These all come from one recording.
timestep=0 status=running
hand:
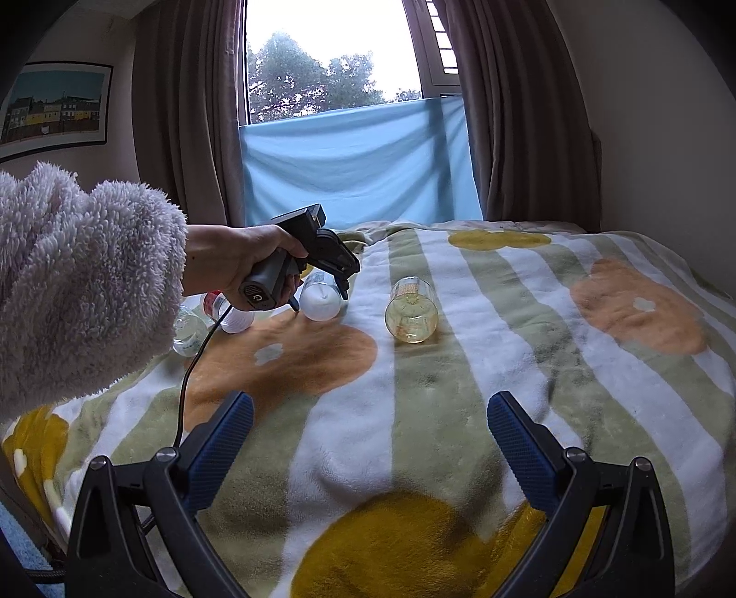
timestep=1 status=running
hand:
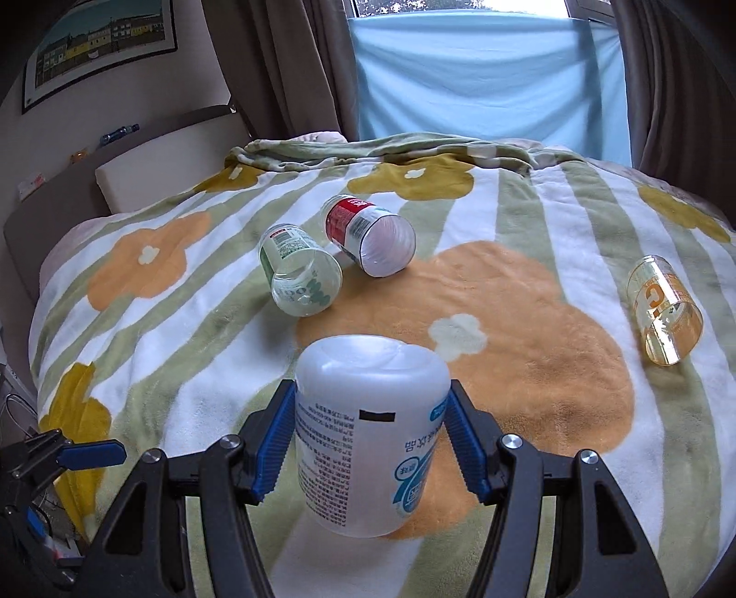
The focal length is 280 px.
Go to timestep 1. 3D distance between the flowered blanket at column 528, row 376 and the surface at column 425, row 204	30.6 cm
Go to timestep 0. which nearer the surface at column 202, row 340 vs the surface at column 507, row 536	The surface at column 507, row 536
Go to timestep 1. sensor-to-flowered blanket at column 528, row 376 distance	15.7 cm
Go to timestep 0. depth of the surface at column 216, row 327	38.5 cm
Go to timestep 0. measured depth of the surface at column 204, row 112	81.0 cm
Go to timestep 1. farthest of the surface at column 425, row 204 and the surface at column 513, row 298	The surface at column 425, row 204
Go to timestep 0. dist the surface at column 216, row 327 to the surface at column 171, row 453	36.1 cm
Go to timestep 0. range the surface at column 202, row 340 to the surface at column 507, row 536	41.0 cm
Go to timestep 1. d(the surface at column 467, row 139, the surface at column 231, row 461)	70.7 cm
